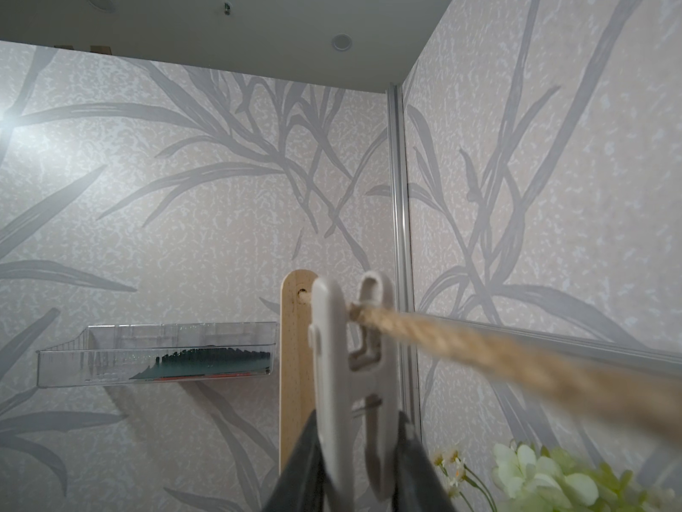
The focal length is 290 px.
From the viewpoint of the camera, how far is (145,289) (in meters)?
0.60

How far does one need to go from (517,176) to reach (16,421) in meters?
0.92

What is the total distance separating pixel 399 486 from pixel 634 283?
31.8cm

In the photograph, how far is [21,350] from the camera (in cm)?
55.3

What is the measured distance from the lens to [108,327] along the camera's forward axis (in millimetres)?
576

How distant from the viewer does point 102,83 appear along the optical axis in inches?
24.46

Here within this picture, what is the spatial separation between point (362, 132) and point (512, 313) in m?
0.53

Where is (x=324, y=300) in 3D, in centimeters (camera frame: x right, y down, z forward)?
(-0.4, 1.0, 7.1)

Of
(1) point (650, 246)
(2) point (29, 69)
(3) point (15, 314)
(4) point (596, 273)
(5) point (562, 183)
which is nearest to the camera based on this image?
(1) point (650, 246)

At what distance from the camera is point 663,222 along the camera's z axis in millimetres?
232

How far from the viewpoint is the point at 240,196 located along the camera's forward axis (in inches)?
25.71

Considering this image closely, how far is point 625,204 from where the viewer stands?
10.23 inches

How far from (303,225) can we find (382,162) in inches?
9.99

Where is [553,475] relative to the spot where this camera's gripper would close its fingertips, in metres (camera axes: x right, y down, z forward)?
(0.142, 0.091, 0.096)

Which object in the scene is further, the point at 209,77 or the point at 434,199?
the point at 209,77

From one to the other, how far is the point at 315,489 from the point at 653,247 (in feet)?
1.10

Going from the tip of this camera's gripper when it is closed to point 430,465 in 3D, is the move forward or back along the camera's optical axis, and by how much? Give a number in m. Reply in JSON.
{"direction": "back", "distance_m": 0.026}

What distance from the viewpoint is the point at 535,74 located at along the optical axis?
351 millimetres

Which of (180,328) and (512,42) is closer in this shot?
(512,42)

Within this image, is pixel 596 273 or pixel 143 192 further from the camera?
pixel 143 192

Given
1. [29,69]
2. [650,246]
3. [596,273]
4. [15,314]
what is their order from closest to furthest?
1. [650,246]
2. [596,273]
3. [15,314]
4. [29,69]

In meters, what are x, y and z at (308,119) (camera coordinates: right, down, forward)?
(-0.077, -0.307, 0.703)

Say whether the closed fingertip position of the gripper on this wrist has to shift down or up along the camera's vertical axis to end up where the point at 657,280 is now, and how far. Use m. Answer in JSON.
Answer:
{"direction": "up", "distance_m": 0.032}

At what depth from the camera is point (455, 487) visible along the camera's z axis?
8.97 inches

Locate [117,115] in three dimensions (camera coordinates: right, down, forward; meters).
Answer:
(-0.460, -0.270, 0.621)

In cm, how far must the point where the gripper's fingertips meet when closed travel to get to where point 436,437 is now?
60.0

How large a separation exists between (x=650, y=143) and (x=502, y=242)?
0.616ft
